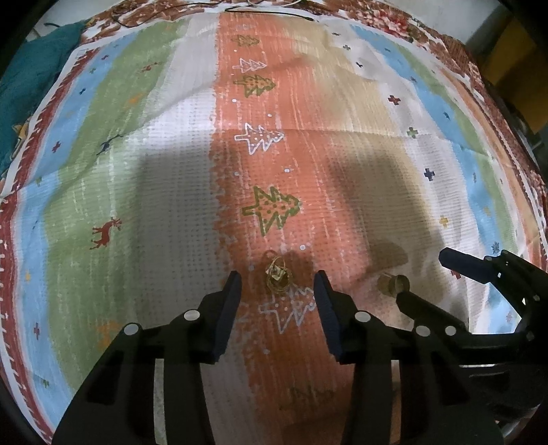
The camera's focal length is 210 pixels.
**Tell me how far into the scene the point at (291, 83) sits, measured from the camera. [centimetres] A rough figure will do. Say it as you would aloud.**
Twenty centimetres

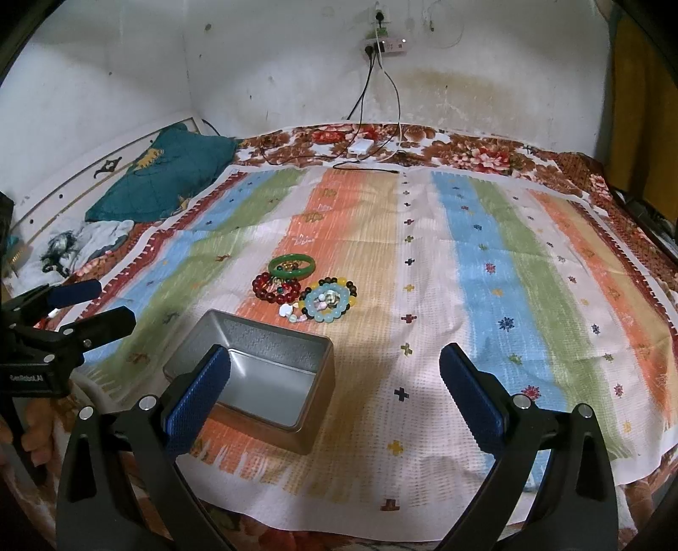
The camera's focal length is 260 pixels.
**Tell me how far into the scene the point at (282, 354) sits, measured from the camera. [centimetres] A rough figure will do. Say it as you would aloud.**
Twenty-six centimetres

